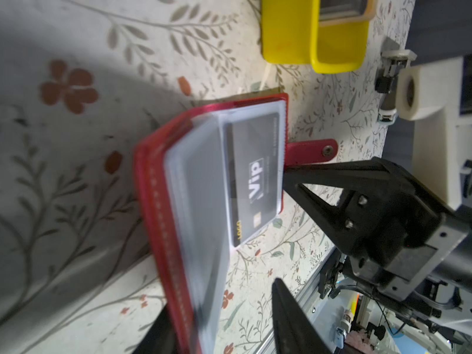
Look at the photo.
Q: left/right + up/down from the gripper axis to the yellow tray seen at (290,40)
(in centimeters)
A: right: 3.5 centimeters, up: 10.2 centimeters
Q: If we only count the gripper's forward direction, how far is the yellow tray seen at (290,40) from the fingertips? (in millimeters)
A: 73 millimeters
